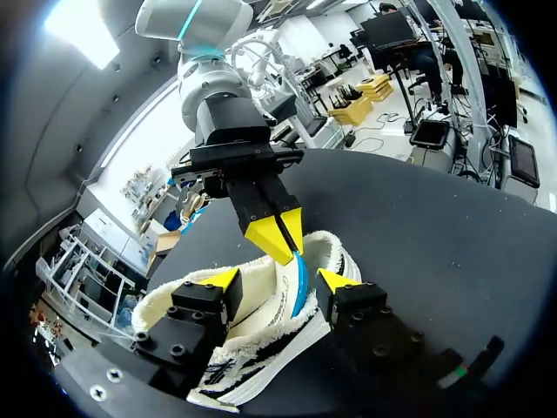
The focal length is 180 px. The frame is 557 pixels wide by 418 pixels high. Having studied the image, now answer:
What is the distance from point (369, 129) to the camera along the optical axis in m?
1.68

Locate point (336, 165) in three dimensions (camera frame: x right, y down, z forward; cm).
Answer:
(9.2, -6.5, 28.7)

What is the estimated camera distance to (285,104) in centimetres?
116.5

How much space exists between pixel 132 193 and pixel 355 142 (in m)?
4.84

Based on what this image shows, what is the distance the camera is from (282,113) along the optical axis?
1.17 metres

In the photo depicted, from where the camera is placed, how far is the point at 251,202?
0.14 m

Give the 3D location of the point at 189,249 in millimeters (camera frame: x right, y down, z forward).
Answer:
(-246, 121, 445)

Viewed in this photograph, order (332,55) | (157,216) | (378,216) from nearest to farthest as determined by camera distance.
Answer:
(378,216), (157,216), (332,55)

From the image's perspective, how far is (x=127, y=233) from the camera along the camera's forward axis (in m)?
3.07

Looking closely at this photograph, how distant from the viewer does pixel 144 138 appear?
3.33 metres

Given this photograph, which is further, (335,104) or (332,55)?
(332,55)

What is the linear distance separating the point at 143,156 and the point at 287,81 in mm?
3939

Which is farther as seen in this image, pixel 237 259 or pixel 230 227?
pixel 230 227

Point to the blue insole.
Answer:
[301,288]

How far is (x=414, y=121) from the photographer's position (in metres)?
1.20

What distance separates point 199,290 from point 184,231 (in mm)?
1273

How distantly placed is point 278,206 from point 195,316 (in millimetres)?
101

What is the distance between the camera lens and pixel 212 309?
0.07 m
